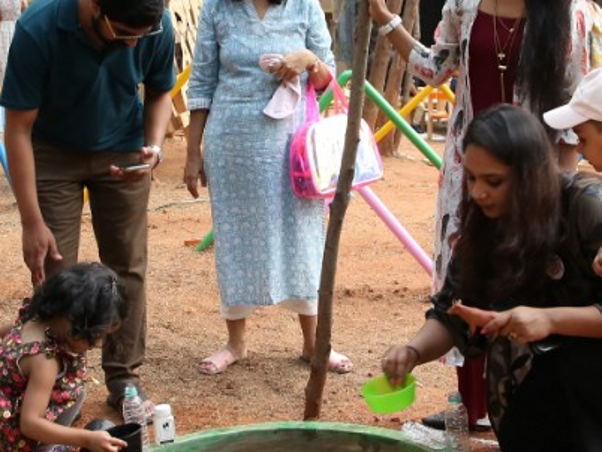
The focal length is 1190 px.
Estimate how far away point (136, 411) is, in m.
3.410
